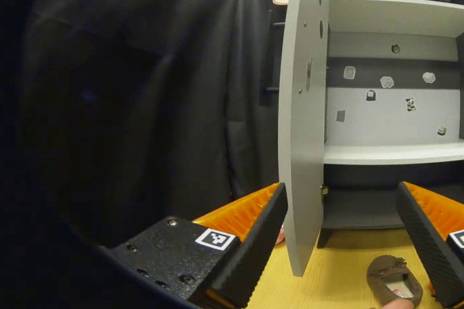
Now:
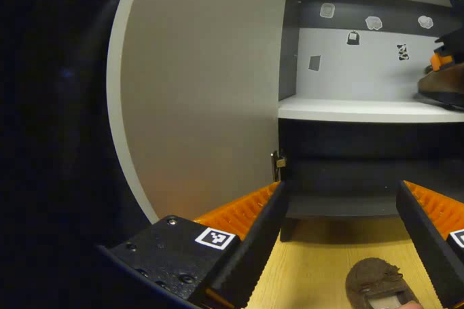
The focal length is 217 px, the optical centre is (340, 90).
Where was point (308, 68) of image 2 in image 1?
[335, 121]
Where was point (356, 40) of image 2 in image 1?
[373, 97]
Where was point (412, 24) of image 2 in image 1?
[418, 80]
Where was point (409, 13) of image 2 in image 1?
[416, 71]
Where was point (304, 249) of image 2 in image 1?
[336, 252]
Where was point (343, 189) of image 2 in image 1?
[365, 209]
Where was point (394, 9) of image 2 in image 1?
[403, 68]
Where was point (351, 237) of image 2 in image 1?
[371, 243]
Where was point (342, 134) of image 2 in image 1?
[363, 169]
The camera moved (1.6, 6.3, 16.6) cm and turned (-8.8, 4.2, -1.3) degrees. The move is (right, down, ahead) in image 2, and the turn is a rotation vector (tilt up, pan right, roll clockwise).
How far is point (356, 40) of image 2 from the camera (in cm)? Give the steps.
Match in image 1: (373, 97)
Lens distortion: too large to triangulate
Depth ≈ 56.4 cm
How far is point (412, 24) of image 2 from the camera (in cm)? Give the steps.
Match in image 1: (418, 80)
Lens distortion: too large to triangulate
Depth ≈ 56.1 cm
